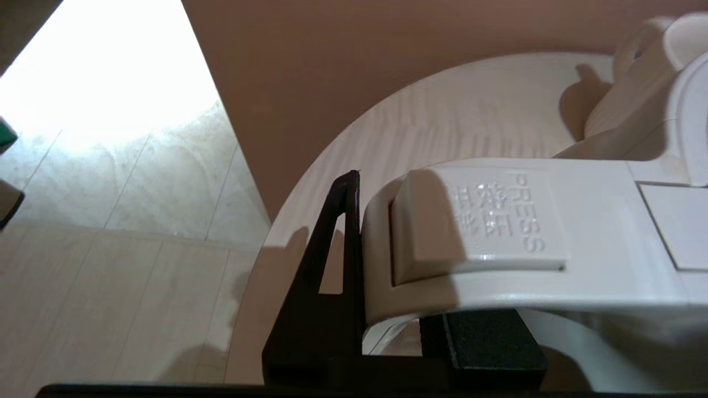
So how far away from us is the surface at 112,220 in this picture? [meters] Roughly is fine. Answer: roughly 1.15 m
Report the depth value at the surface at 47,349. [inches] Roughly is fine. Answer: roughly 38 in
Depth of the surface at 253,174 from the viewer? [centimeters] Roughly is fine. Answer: roughly 75 cm
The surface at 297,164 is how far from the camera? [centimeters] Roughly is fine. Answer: roughly 69 cm
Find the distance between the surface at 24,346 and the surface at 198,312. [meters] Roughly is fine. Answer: roughly 0.46 m
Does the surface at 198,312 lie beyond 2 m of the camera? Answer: no
